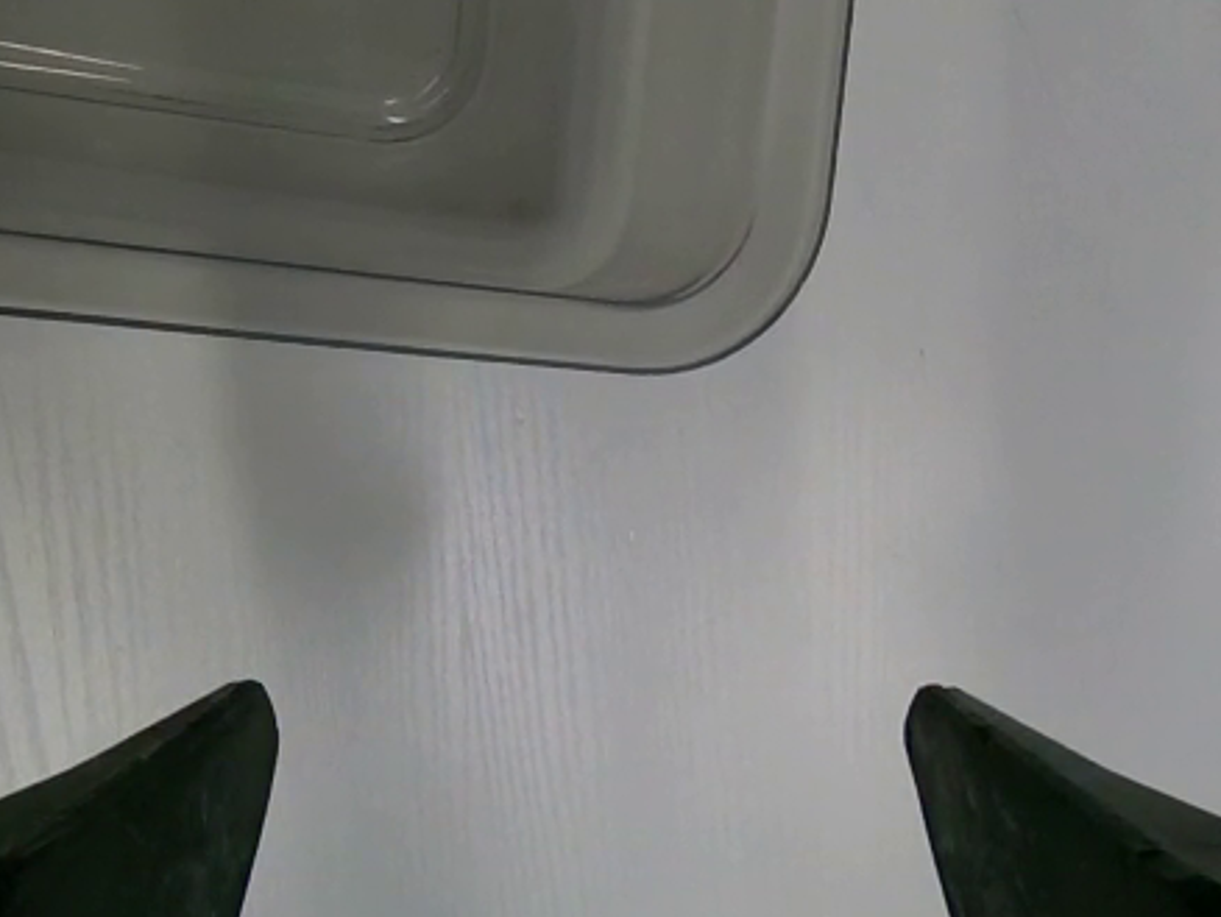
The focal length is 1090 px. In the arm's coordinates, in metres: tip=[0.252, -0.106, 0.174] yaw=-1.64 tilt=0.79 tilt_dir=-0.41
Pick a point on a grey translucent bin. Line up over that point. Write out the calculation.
Grey translucent bin: at (804, 202)
Spot straight below the gripper: (413, 565)
Error right in the picture ~ 0.068 m
Error up in the picture ~ 0.087 m
Picture right, in the arm's axes = (cos(yaw), sin(yaw)) = (cos(-1.64), sin(-1.64)) = (-0.069, -0.998)
Picture up, in the arm's axes = (-sin(yaw), cos(yaw)) = (0.998, -0.069)
Move = error right * picture right + error up * picture up = 0.068 * (-0.069, -0.998) + 0.087 * (0.998, -0.069) = (0.082, -0.074) m
Target = tip + move = (0.252, -0.106) + (0.082, -0.074) = (0.334, -0.180) m
Length of the move = sqrt(0.082**2 + (-0.074)**2) = 0.110 m
Lined up before moving (within 0.02 m)? 0.110 >= 0.02, so no
